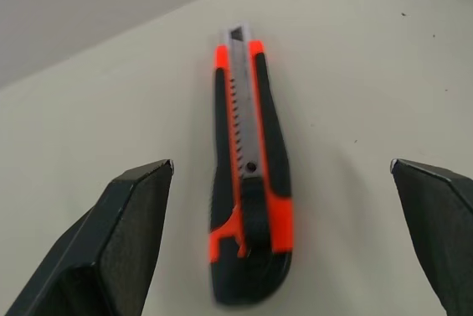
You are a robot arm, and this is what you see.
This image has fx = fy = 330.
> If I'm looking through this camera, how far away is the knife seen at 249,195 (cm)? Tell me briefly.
In this image, the depth of the knife seen at 249,195 is roughly 14.0 cm.
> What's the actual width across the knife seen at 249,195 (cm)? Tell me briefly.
Edge to edge, the knife seen at 249,195 spans 3.3 cm.
